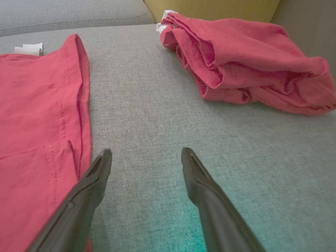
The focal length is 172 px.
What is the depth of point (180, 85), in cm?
17.6
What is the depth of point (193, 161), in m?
0.093
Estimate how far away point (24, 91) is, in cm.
15.9
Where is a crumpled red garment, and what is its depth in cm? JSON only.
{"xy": [252, 80], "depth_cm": 13.8}
